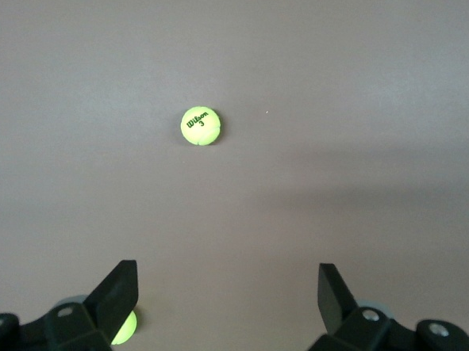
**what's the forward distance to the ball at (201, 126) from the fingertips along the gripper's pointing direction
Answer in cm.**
around 36.4 cm

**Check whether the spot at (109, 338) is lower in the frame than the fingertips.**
yes

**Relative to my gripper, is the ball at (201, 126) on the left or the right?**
left

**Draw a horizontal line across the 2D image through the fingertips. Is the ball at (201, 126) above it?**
yes

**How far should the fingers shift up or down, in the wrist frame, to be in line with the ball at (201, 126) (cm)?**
up 9.5 cm

